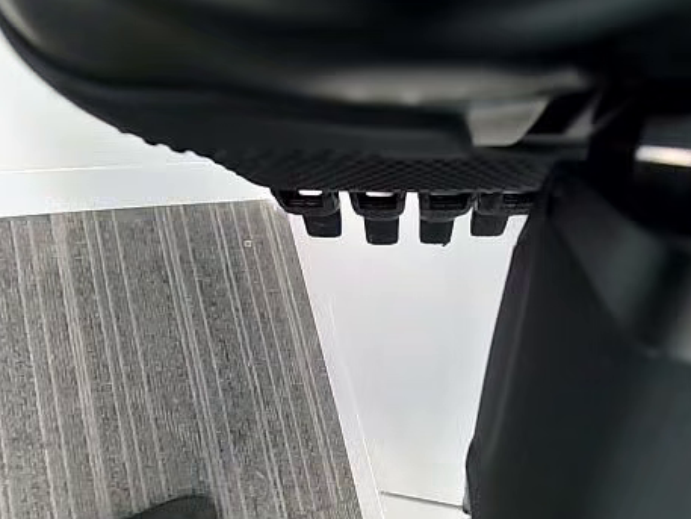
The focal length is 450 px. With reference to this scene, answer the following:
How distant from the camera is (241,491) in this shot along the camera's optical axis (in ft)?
1.79

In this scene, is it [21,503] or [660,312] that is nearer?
[660,312]

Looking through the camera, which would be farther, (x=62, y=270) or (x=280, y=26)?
(x=62, y=270)

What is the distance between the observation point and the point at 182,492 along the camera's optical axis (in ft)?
1.76

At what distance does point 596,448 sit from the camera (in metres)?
0.04

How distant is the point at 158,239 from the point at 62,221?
4.20 inches

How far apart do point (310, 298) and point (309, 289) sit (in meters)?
0.02

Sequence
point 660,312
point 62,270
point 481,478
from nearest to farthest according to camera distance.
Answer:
point 660,312, point 481,478, point 62,270

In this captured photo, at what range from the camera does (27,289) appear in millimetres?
583

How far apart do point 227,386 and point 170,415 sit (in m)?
0.07

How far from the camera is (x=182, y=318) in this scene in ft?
1.99

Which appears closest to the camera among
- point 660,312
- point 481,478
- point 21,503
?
point 660,312

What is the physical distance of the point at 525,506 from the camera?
0.05 meters

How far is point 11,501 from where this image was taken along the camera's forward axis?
1.654 ft

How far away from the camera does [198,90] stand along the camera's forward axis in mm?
56

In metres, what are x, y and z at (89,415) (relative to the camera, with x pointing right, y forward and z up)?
(-0.293, 0.547, -0.182)

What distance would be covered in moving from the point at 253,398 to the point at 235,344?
75 mm

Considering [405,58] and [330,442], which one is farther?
[330,442]

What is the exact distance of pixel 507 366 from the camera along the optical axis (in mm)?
54

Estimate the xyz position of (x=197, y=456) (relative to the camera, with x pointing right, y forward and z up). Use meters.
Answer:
(-0.179, 0.552, -0.240)

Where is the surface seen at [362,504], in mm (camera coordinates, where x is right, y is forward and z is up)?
(20, 557, -319)

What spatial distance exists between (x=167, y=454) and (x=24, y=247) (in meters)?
0.30
